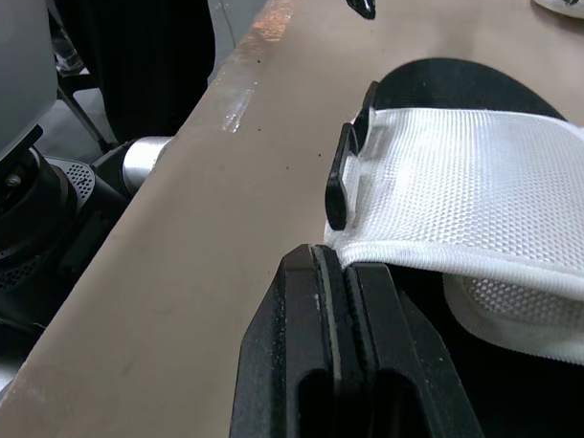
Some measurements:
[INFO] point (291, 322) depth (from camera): 6 centimetres
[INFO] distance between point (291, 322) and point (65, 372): 11 centimetres
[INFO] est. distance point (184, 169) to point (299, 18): 17 centimetres
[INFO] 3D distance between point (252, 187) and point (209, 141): 4 centimetres
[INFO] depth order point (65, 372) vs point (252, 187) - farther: point (252, 187)
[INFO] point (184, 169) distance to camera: 19 centimetres
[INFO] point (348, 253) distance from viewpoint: 8 centimetres
